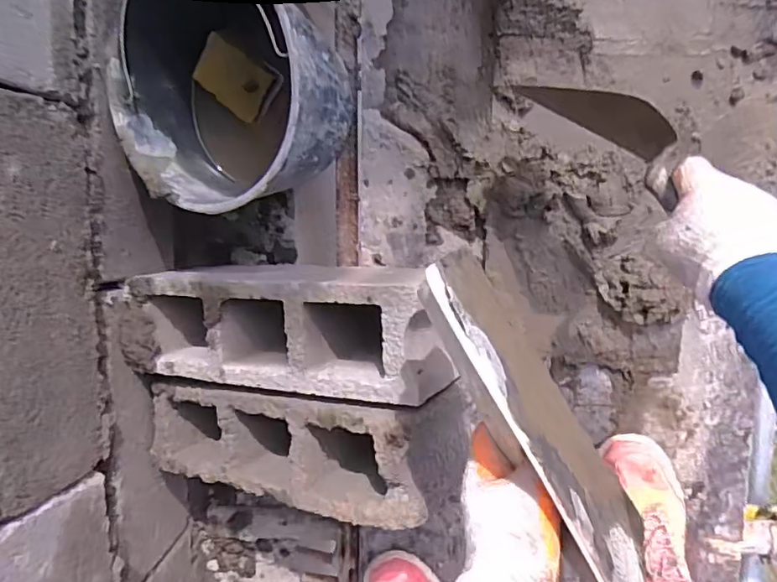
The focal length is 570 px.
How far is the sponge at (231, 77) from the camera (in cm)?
77.4
